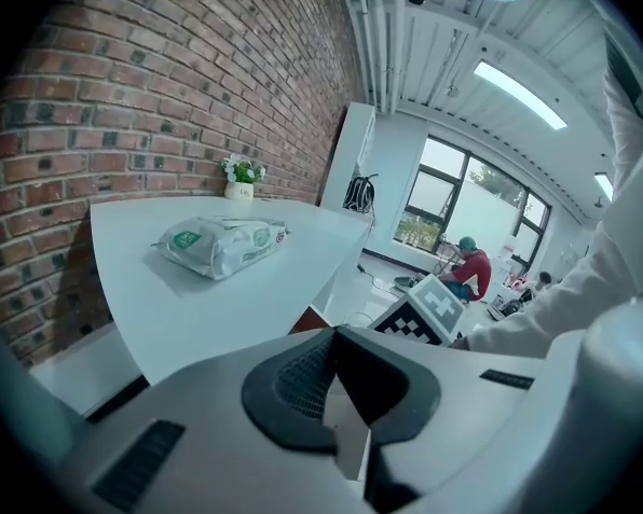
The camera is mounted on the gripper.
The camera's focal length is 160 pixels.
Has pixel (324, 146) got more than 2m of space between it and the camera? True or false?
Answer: false
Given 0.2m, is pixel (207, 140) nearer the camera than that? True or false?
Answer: false
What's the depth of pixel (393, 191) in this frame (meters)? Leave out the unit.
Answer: 2.54
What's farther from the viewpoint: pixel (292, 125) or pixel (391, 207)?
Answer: pixel (391, 207)
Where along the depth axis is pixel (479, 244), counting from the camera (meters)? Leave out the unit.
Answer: 2.47
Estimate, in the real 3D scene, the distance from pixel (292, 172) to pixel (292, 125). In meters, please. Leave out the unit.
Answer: 0.33
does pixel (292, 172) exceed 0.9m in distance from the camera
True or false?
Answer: true
